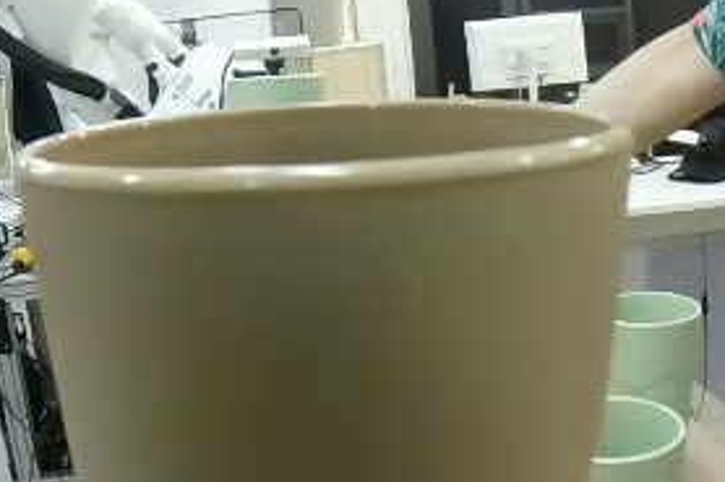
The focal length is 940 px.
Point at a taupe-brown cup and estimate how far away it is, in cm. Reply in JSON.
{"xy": [332, 313], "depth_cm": 8.3}
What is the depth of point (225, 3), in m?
5.910
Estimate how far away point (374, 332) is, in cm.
8.4
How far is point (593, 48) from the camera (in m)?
6.242
